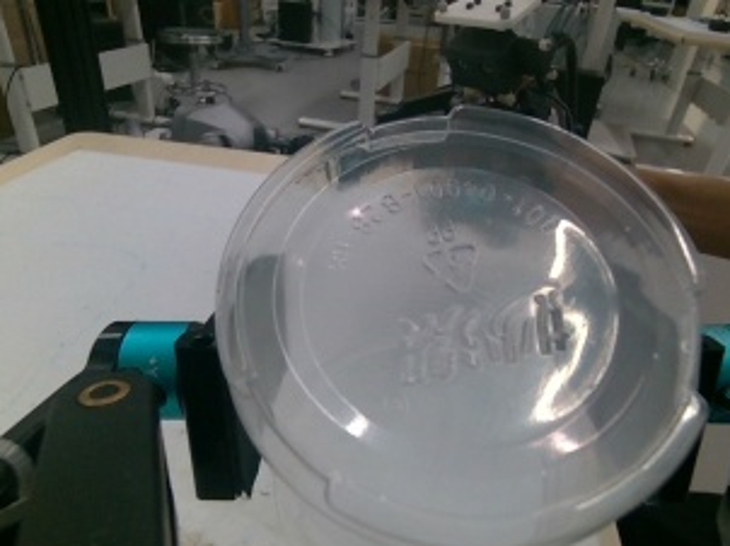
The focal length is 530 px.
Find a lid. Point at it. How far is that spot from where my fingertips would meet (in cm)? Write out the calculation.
Where the fingertips would meet: at (425, 319), depth: about 11.2 cm
Lid: at (458, 300), depth: about 8.7 cm
Ahead = object depth - fingertip depth = 8.7 - 11.2 = -2.5 cm
Right of the fingertips: about 0.3 cm
Down from the fingertips: about -0.5 cm
Total distance = sqrt(ahead^2 + right^2 + down^2) = sqrt((-2.5)^2 + 0.3^2 + (-0.5)^2) = 2.6 cm
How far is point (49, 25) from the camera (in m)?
1.126
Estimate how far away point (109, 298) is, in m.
0.359
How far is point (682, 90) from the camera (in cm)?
306.3
